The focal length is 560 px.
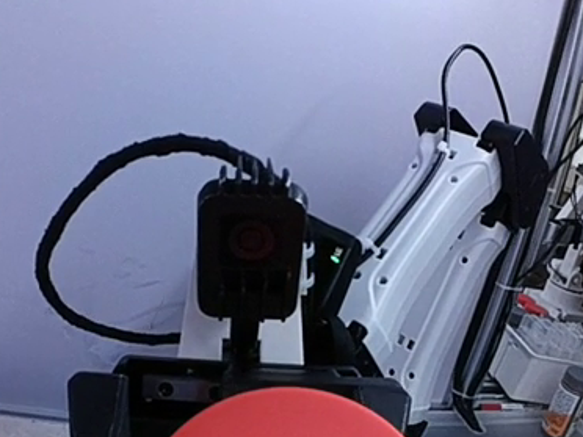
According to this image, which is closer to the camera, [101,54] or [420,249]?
[420,249]

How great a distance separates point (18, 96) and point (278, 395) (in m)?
0.548

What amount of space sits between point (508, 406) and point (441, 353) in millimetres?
457

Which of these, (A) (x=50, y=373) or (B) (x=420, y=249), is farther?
(A) (x=50, y=373)

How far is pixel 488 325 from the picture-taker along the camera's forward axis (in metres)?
0.740

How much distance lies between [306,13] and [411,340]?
1.194 feet

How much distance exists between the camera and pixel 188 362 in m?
0.210

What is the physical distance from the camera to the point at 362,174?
660 millimetres

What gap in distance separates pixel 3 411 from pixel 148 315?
0.692ft

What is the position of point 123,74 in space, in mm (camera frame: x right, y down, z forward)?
(-175, -153, 551)

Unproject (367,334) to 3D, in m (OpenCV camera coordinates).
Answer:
(0.047, 0.070, 0.330)

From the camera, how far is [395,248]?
364 millimetres

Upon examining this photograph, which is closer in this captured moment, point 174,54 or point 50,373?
point 174,54

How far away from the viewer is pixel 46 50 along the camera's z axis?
0.522 m

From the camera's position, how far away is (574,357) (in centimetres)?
79.2

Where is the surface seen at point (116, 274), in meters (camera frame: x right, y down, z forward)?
(-0.201, 0.063, 0.614)

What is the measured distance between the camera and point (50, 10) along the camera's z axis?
51.1 cm

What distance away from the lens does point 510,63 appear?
2.161ft

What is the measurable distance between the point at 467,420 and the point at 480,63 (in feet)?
1.631

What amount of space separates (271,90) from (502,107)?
0.301 meters

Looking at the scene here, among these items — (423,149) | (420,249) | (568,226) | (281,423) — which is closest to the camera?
(281,423)

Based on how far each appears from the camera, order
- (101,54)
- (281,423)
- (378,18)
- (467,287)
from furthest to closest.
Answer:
(378,18), (101,54), (467,287), (281,423)

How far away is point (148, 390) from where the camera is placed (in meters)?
0.201
